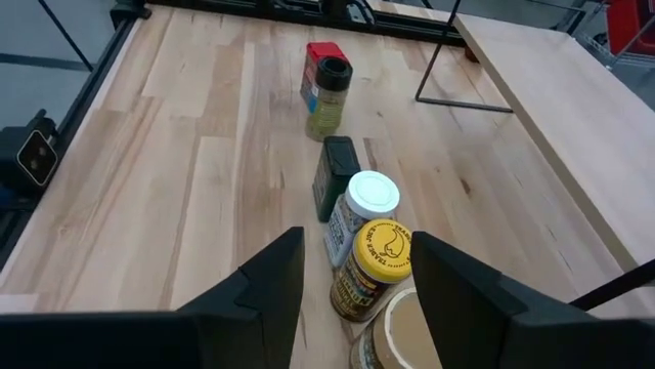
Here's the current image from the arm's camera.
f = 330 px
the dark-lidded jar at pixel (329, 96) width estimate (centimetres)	4
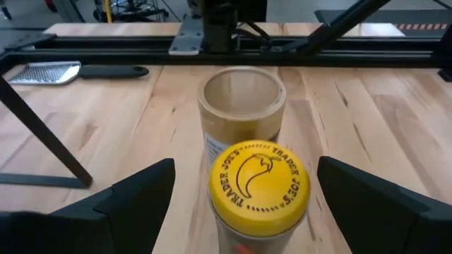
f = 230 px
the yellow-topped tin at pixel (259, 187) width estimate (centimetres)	5
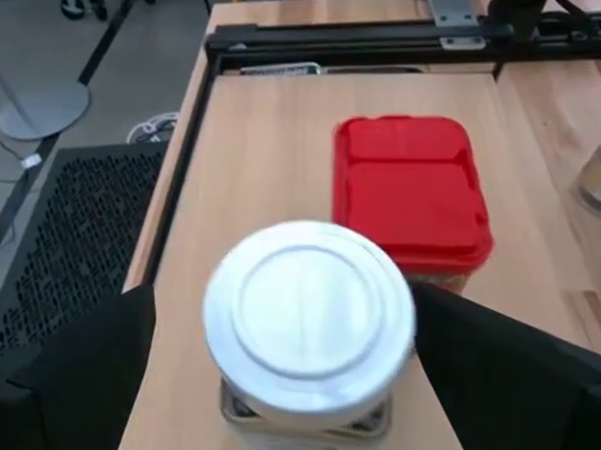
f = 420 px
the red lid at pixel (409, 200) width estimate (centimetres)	5
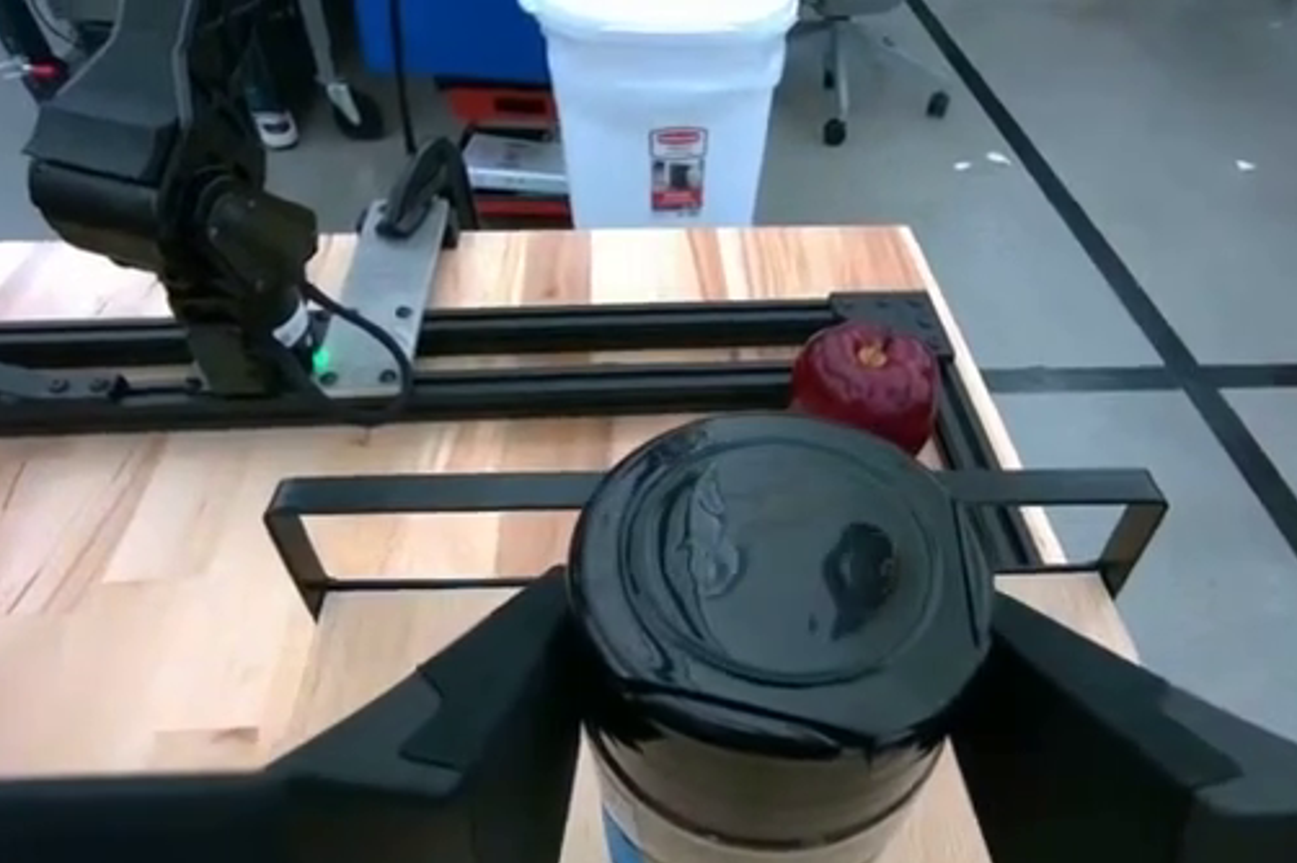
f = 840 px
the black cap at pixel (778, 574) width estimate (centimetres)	4
